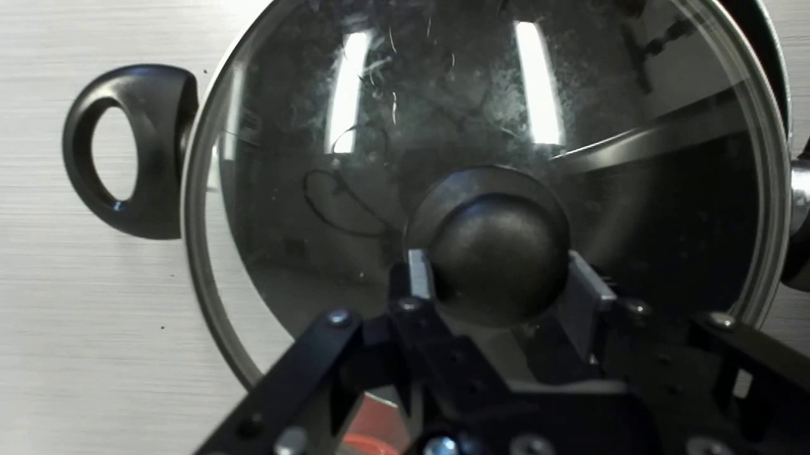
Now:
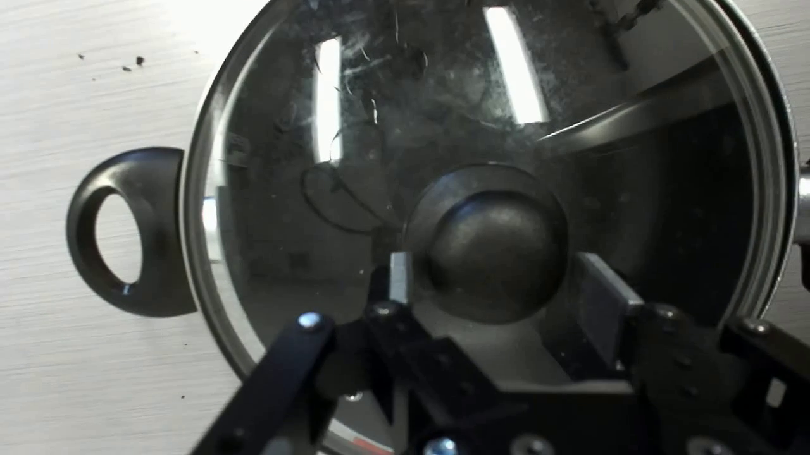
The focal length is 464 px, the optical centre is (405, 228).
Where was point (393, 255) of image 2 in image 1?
moved
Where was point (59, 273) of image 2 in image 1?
[52, 187]
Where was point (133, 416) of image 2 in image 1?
[108, 341]
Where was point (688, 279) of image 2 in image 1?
[681, 261]
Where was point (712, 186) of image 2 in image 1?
[718, 174]
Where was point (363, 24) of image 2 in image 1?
out of view
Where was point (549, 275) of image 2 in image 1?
moved
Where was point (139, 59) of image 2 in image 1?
out of view
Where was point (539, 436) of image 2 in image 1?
on the gripper
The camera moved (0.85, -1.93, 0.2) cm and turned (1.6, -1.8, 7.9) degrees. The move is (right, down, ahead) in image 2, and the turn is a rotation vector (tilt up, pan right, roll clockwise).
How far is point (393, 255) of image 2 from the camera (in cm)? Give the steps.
Same point in image 1: it moved, so can't triangulate
Depth ≈ 16.0 cm
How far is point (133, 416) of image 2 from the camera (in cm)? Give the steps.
Same point in image 1: (108, 341)
Lens distortion: small
Without the rotation = (108, 341) rotated by (-1.6, 1.8, -7.9) degrees = (145, 391)
Disparity in y = 391 − 416 = -25 px
Pixels from centre = 391 − 228 = 163 px
Depth = (focal length × move down − pixels from centre × move ahead) ÷ disparity = (464 × (-1.93) − 163 × 0.2) ÷ (-25) = (-895.52 − 32.6) ÷ (-25) = -928.12 ÷ (-25) = 37.1 cm
